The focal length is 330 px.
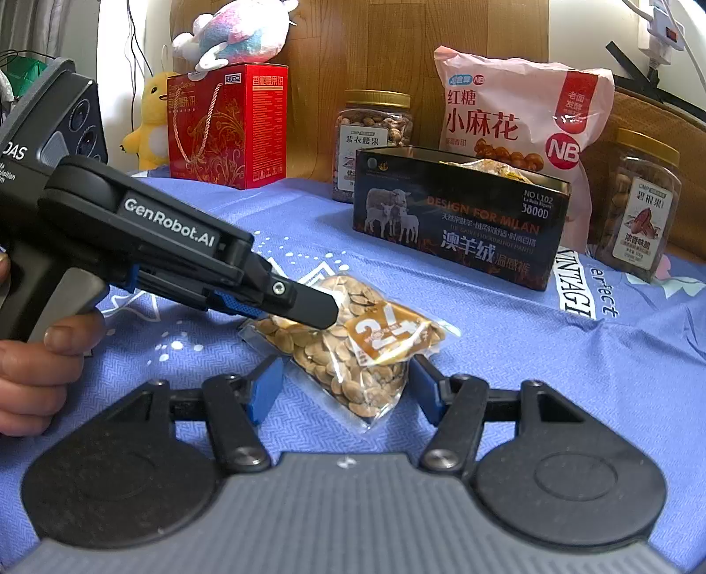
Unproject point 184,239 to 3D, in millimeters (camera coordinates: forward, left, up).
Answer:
(98, 53, 15)

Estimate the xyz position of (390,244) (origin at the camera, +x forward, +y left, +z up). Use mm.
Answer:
(308, -43, 38)

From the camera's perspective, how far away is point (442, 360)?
16.2cm

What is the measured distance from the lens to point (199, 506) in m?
0.04

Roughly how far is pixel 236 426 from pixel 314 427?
0.07m

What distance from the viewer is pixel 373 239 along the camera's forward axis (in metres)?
0.32

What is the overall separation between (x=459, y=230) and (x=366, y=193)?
0.321ft

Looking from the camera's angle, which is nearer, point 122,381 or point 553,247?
point 122,381

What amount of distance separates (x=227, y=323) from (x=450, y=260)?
19.3cm

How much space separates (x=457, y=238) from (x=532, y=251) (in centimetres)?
6.6

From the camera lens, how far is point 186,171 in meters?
0.50

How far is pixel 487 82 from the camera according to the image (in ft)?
1.00

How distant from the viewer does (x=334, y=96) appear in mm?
462

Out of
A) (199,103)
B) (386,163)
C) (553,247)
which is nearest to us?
(553,247)

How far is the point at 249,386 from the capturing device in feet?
0.32

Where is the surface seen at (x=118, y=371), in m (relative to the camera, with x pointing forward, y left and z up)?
(0.148, 0.127, -0.048)

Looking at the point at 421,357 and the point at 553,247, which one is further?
the point at 553,247

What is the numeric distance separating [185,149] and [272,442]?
0.52 m

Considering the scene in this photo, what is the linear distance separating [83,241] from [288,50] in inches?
20.39

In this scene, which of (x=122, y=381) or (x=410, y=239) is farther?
(x=410, y=239)

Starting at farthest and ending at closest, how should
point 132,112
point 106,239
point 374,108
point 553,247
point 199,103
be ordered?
point 132,112 > point 199,103 > point 374,108 > point 553,247 > point 106,239

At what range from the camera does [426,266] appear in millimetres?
267

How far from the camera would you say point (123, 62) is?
53.9 centimetres
